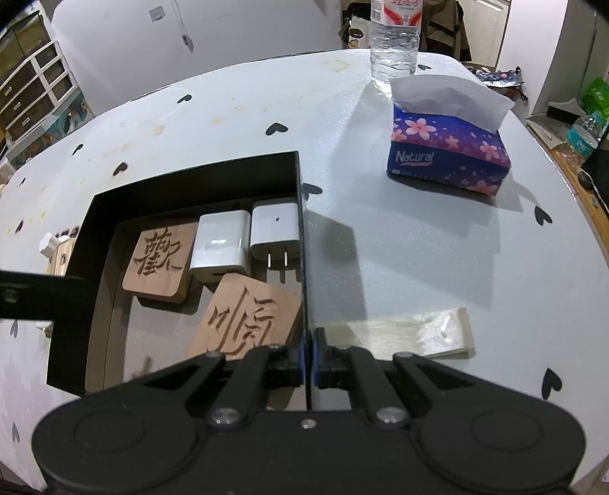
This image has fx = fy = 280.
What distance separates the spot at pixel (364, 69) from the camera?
That's 38.3 cm.
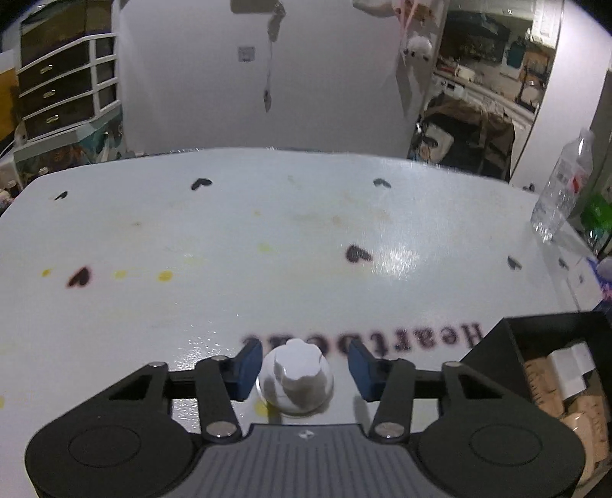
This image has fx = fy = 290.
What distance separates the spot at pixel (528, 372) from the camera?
That's 18.4 cm.
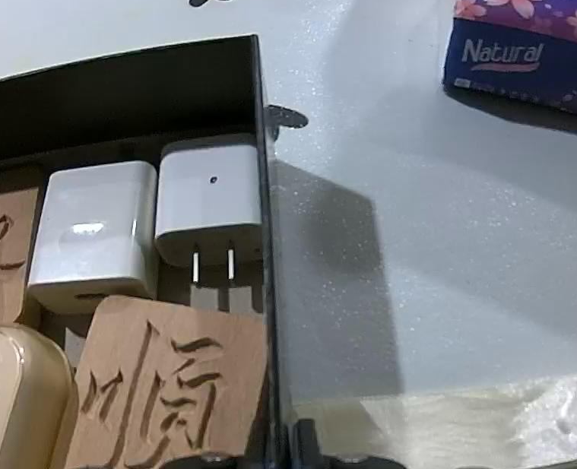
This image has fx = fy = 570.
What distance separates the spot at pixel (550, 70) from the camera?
That's 22.3 cm.
